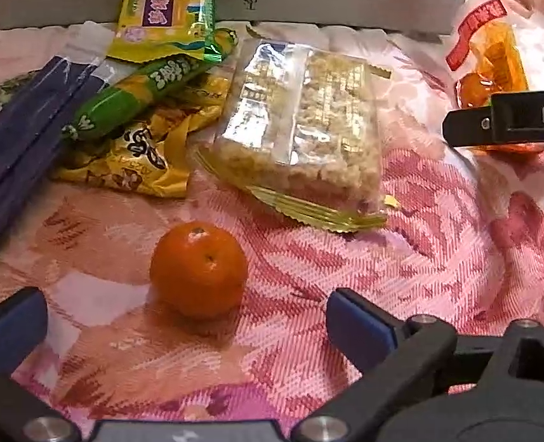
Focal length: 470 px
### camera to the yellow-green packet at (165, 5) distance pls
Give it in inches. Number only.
9.2

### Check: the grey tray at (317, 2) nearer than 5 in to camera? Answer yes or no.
no

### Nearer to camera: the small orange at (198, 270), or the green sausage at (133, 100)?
small orange

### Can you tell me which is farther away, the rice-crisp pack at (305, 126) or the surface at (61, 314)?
rice-crisp pack at (305, 126)

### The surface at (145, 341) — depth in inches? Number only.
6.0

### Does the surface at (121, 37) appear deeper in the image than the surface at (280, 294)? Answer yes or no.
yes

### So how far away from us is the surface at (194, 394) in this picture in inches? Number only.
5.5

